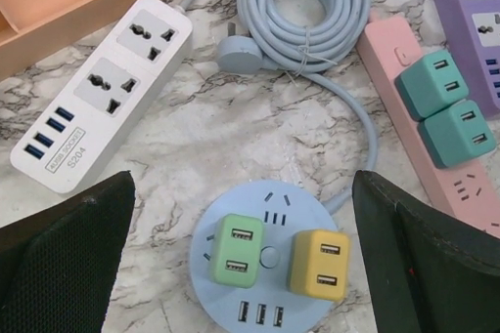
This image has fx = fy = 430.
Trimming one side off the image so that the purple power strip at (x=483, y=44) is cut out, which side goes, the right or left? right
Stretching a string straight from the camera to each, which of the yellow plug or the purple power strip needs less string? the yellow plug
If a cord tied at the lens exactly reached the purple power strip, would it be too short for the yellow plug? no
Between the claim that the round blue socket hub is further left than the purple power strip and the claim that the purple power strip is further left than the round blue socket hub, which is mistaken, the second claim or the first claim? the second claim
If y coordinates were measured upward from the bottom edge of the photo, which of the purple power strip or the round blue socket hub would have the smaller y? the round blue socket hub
